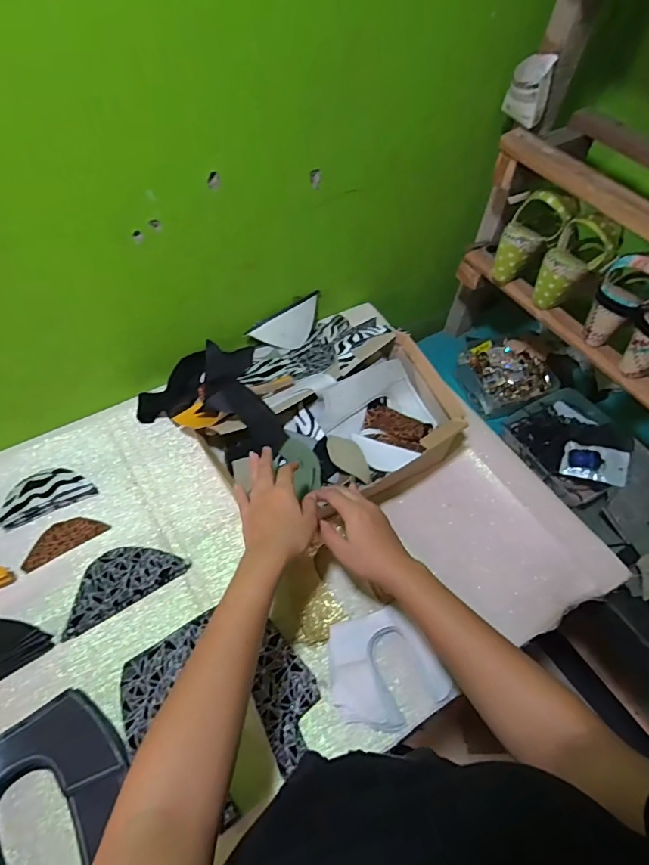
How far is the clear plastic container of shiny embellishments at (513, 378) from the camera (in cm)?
96.1
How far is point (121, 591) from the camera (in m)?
0.588
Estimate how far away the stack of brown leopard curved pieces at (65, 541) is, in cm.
63.0
